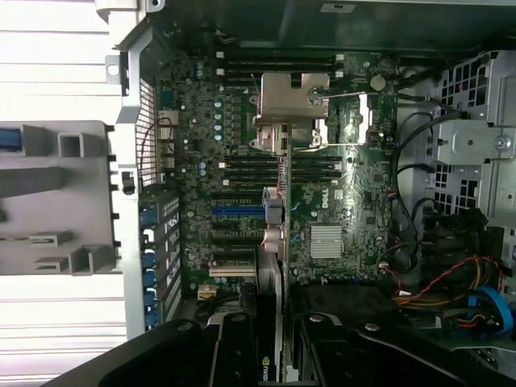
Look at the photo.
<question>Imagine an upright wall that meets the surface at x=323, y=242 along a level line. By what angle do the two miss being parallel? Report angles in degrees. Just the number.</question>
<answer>89</answer>
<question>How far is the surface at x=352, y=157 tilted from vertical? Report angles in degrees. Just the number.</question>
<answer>86</answer>
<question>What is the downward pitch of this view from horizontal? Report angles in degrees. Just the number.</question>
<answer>83</answer>
